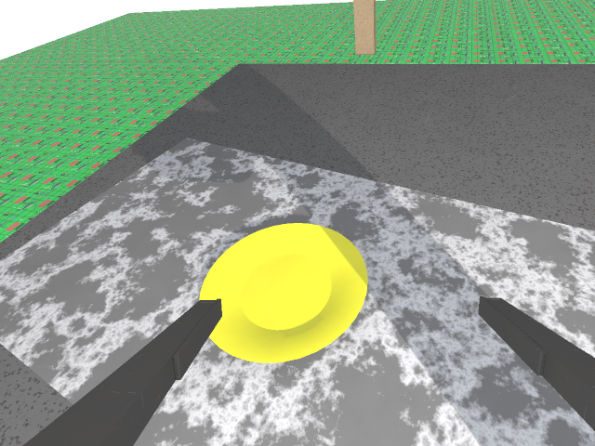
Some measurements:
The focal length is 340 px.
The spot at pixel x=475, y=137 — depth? 468 mm
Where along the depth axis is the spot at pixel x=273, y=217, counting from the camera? 411 mm
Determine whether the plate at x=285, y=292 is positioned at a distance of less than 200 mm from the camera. No
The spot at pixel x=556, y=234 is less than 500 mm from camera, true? Yes
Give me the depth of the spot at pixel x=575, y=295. 269 mm
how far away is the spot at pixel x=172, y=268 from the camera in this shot 378 mm
